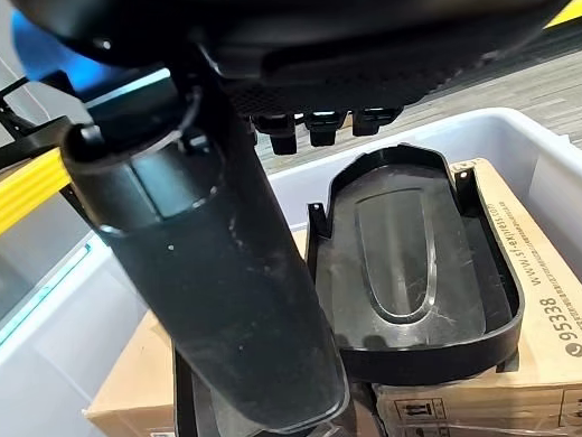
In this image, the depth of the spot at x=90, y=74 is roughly 4.8 cm.
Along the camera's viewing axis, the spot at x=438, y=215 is 27.7 cm out.
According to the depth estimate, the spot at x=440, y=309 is 20.8 cm from the camera.
